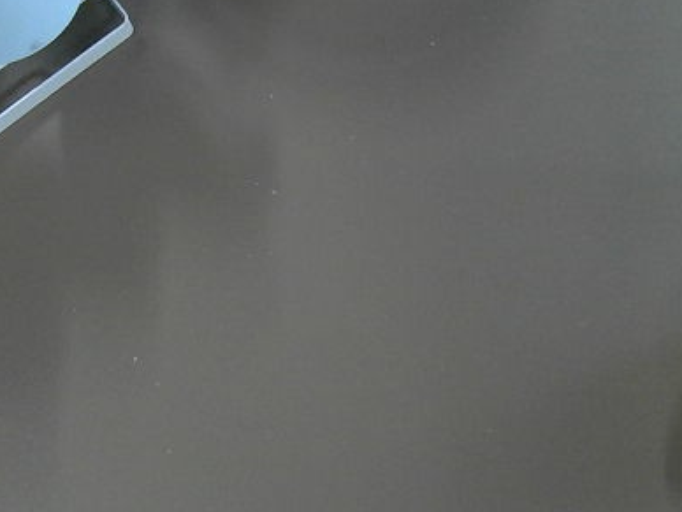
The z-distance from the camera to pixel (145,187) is 16.5 in.
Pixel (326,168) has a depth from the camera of 16.8 in.
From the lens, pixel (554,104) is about 17.3 in away.
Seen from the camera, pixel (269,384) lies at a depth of 16.1 in.
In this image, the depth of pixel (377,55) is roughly 17.2 in.
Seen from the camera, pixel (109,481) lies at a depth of 15.6 in.
